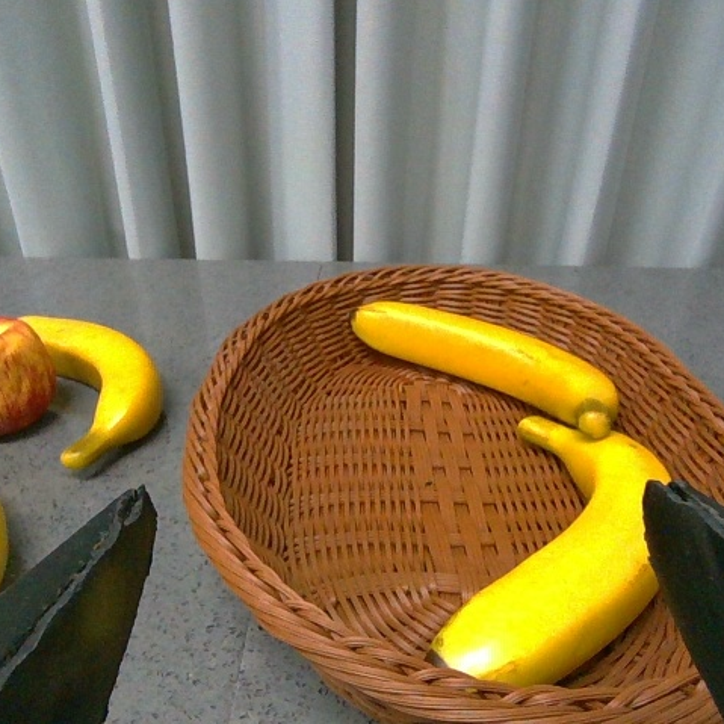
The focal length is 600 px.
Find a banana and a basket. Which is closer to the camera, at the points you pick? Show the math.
Banana: pixel (490, 354), depth ≈ 38.0 cm
Basket: pixel (363, 485), depth ≈ 32.5 cm
Depths: 32.5 < 38.0
Closer: basket
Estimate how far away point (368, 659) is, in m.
0.18
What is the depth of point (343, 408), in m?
0.39
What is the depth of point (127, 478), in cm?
34.4
